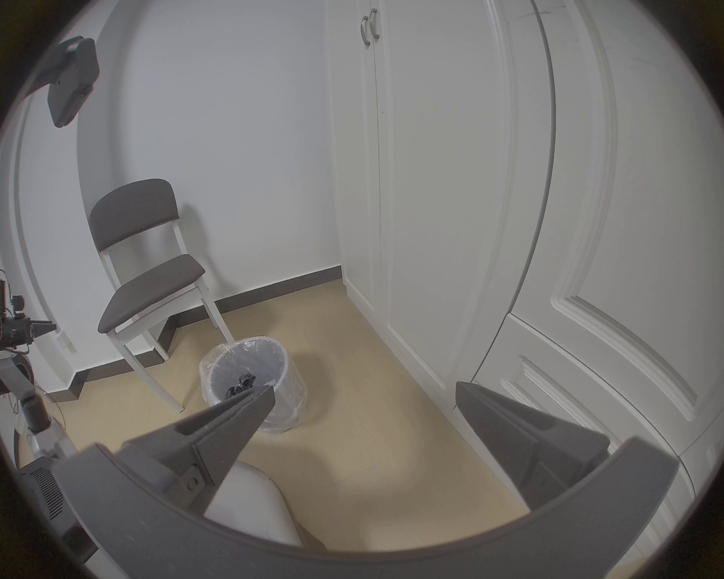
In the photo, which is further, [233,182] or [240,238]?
[240,238]

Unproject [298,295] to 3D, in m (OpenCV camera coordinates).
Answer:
(-0.382, 0.030, 1.148)

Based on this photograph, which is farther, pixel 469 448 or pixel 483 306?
pixel 469 448

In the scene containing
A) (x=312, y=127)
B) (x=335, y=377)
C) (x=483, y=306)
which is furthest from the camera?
(x=312, y=127)

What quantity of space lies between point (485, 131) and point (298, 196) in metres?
0.930

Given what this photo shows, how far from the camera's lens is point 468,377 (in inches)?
15.17

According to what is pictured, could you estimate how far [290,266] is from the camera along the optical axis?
1103mm

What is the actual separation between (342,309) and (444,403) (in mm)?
666

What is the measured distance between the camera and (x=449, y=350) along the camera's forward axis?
42.7 centimetres

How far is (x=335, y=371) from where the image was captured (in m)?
0.703

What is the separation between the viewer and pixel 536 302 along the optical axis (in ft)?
0.727

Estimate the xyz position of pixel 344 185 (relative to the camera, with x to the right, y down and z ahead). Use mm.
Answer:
(-66, -402, 692)

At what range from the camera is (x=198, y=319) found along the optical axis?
0.952 metres

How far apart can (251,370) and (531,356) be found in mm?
678

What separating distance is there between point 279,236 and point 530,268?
106.0 centimetres

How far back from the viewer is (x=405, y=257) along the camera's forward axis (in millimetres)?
491

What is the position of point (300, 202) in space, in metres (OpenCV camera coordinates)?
(-0.322, -0.467, 0.954)

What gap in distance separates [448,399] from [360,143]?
2.552 feet

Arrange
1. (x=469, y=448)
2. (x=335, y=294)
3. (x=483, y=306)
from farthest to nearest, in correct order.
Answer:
1. (x=335, y=294)
2. (x=469, y=448)
3. (x=483, y=306)

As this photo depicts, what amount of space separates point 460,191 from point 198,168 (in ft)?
3.496

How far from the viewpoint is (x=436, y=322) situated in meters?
0.447

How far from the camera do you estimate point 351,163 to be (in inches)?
23.21

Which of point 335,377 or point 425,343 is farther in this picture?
point 335,377
